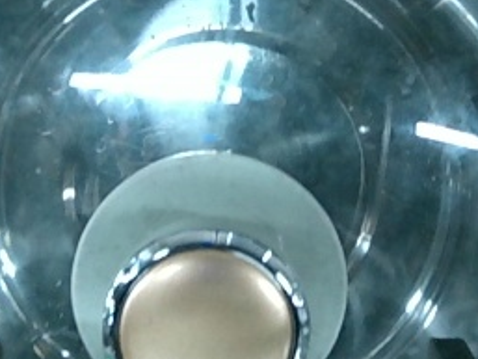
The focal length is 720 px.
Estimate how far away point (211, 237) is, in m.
0.158
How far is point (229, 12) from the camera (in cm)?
21.3
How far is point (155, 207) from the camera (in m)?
0.176
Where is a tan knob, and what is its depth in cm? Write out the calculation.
Location: (209, 324)
Opposite edges: (118, 332), (294, 332)
Span in the image = 294 - 118 = 176 px
Actual span ≈ 3.8 cm
Distance from the camera = focal length · actual span / span in the image = 720 · 3.8 / 176 = 15.5 cm
